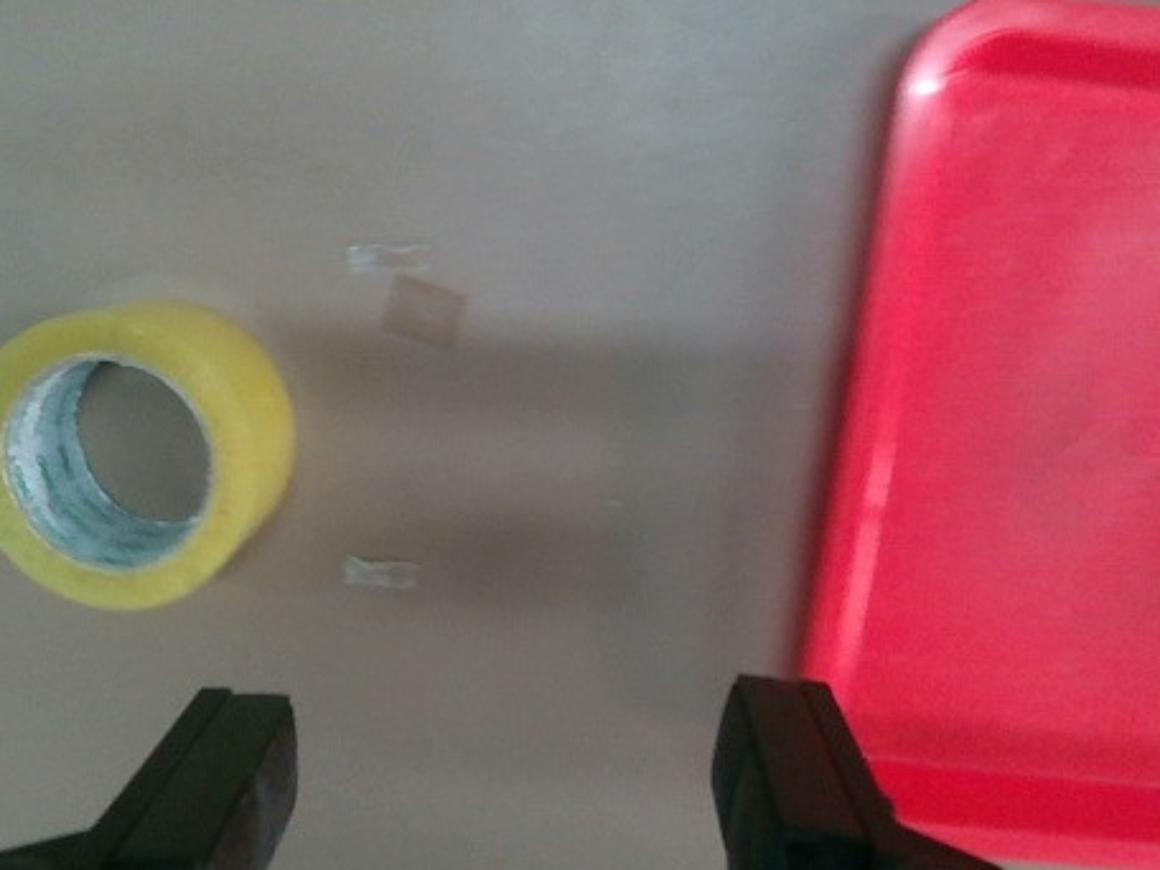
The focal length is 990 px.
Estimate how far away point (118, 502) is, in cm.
40.7
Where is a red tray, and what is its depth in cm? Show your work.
Position in the image: (1097, 616)
Endpoints: (1093, 1), (1093, 863)
Apparent size = 863 - 1 = 862 px
Real size ≈ 33.4 cm
Distance from the camera = focal length × real size / apparent size = 990 × 33.4 / 862 = 38.4 cm
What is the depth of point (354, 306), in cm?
38.9
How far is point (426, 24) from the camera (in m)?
0.37
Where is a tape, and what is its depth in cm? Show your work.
Position in the image: (47, 510)
Endpoints: (108, 310), (153, 606)
Apparent size = √((153 - 108)² + (606 - 310)²) = 299 px
Real size ≈ 11.1 cm
Distance from the camera = focal length × real size / apparent size = 990 × 11.1 / 299 = 36.8 cm
